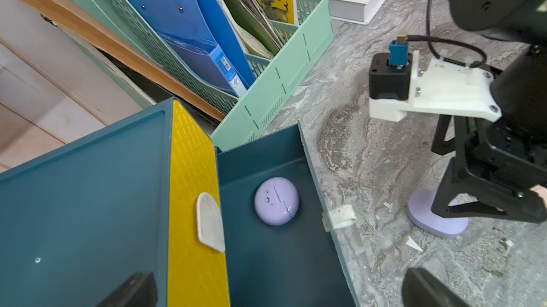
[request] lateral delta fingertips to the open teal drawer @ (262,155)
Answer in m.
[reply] Left by 0.018 m
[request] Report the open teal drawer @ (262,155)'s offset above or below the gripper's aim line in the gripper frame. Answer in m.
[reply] Down by 0.069 m
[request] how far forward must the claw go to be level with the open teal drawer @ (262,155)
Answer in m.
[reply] 0.188 m
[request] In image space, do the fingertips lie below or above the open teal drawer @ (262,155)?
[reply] Below
